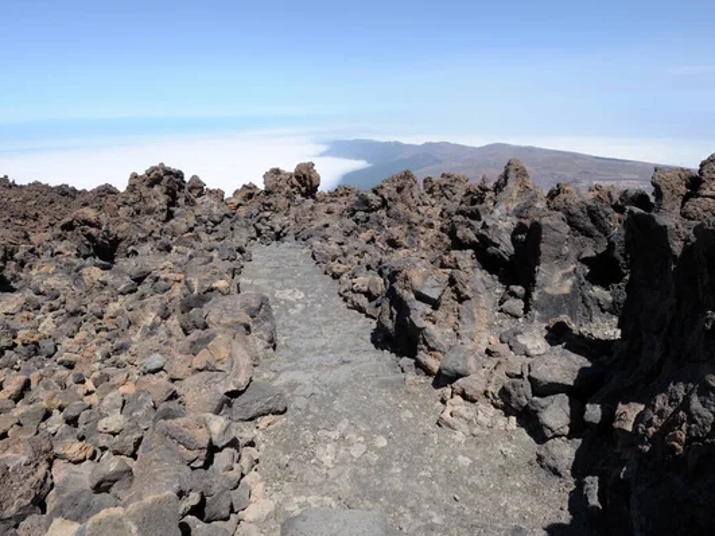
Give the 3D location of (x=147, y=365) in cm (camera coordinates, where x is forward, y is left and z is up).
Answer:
(839, 327, -152)

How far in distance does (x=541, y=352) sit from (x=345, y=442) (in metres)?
3.28

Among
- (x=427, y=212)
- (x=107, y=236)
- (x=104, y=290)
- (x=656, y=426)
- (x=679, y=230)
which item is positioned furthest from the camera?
(x=427, y=212)

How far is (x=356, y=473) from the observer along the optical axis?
6.87 metres

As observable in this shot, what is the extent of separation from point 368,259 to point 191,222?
6.79 metres

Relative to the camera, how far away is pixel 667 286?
6508 millimetres

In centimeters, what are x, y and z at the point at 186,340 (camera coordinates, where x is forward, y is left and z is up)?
(900, 285, -120)

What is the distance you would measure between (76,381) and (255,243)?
1187 cm

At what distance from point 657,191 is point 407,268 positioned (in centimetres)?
411

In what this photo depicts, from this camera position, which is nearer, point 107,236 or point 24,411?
point 24,411

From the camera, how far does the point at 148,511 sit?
4.91m

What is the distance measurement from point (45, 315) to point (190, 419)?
530cm

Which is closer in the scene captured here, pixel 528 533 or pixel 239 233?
pixel 528 533

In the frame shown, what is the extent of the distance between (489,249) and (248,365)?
5.53 metres

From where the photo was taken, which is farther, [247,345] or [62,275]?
[62,275]

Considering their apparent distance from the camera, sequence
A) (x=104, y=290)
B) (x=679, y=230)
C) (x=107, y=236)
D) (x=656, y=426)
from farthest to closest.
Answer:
1. (x=107, y=236)
2. (x=104, y=290)
3. (x=679, y=230)
4. (x=656, y=426)

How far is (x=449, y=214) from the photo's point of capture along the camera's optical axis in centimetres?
1765

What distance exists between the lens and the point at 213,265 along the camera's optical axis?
42.4 ft

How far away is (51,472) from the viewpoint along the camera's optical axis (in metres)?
5.90

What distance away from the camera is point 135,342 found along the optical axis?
9.36 m

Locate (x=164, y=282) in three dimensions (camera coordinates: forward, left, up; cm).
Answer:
(1182, 422, -31)

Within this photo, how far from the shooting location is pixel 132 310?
34.1 feet

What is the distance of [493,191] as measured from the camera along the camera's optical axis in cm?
1560
